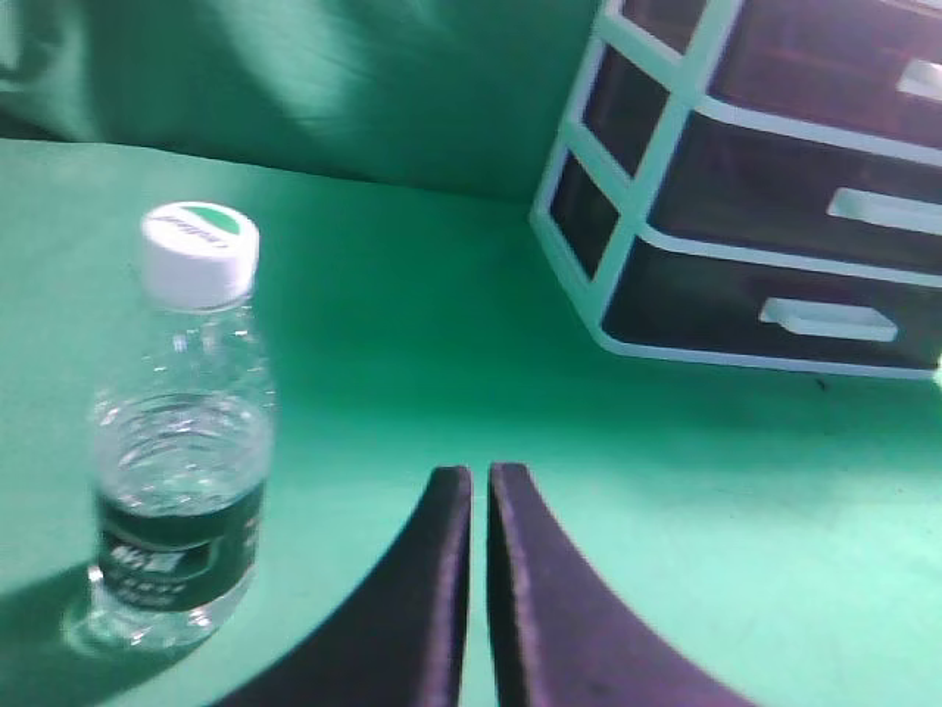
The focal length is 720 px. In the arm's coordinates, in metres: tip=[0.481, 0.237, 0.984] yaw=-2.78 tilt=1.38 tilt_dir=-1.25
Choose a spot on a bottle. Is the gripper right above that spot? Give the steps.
Bottle: at (181, 416)
Spot straight below the gripper: below the picture
Error right in the picture ≈ -0.078 m
Error up in the picture ≈ 0.093 m
Picture right, in the arm's axes = (cos(yaw), sin(yaw)) = (cos(-2.78), sin(-2.78)) = (-0.935, -0.354)
Picture up, in the arm's axes = (-sin(yaw), cos(yaw)) = (0.354, -0.935)
Move = error right * picture right + error up * picture up = -0.078 * (-0.935, -0.354) + 0.093 * (0.354, -0.935) = (0.106, -0.059) m
Goal = tip + move = (0.481, 0.237) + (0.106, -0.059) = (0.587, 0.178) m
Distance to move = sqrt(0.106^2 + (-0.059)^2) = 0.121 m
Lined up (within 0.02 m)? 0.121 >= 0.02, so no
